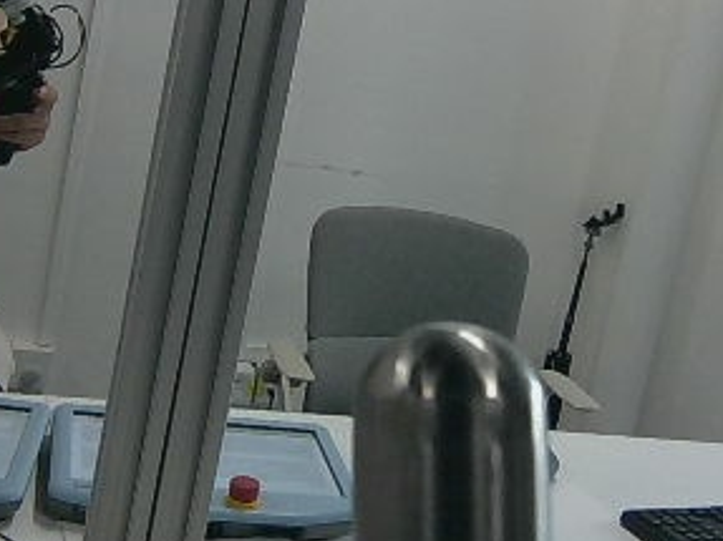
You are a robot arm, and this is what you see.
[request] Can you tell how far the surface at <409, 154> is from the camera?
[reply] The surface at <409, 154> is at a depth of 2.78 m.
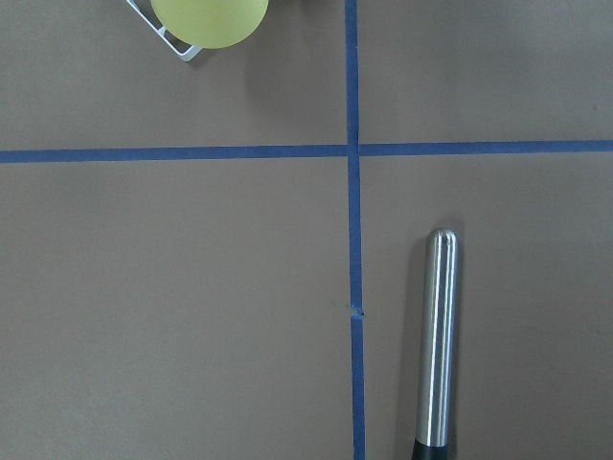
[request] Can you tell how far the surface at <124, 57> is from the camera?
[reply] The surface at <124, 57> is at a depth of 0.36 m.
